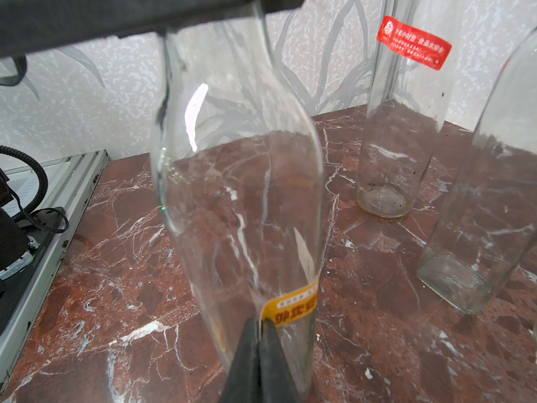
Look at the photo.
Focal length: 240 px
the orange label at (407, 40) depth value	21.0 cm
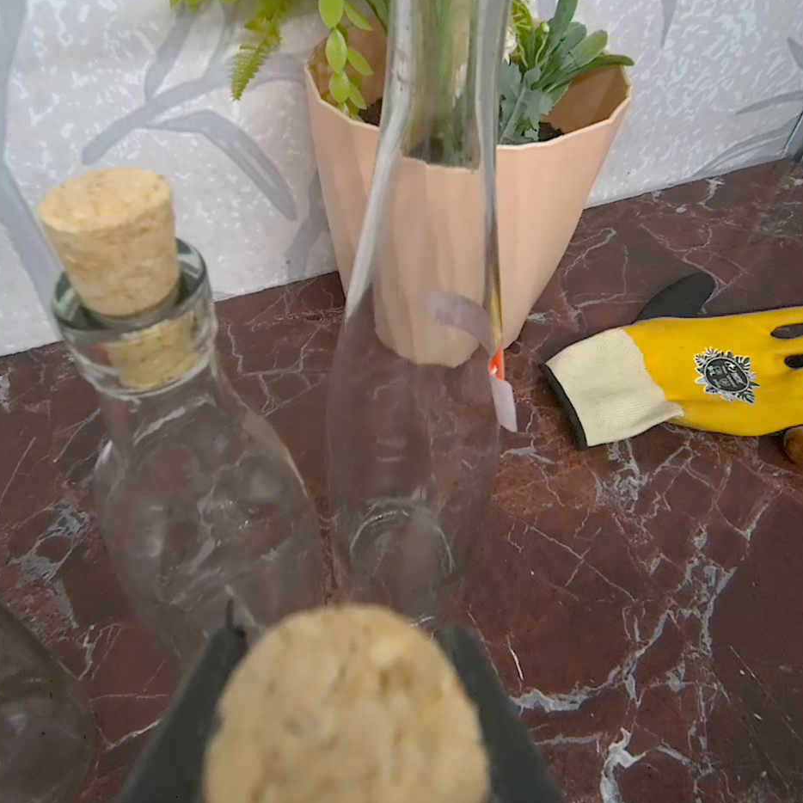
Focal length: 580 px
the cork at (104, 216) depth value	9.8 cm
